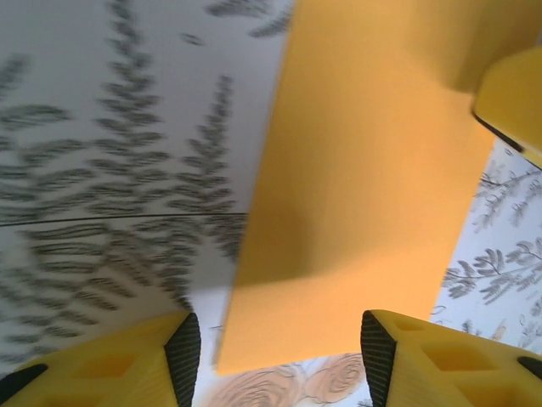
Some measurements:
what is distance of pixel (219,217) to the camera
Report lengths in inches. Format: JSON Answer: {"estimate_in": 3.4}
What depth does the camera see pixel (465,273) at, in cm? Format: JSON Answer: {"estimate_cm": 15.1}
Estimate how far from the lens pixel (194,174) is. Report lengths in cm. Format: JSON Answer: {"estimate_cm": 7.9}
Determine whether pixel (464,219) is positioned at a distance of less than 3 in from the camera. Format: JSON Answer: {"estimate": false}
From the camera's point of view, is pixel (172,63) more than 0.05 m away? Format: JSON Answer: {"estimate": true}
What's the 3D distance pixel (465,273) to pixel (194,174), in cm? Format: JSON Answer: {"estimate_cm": 13.6}
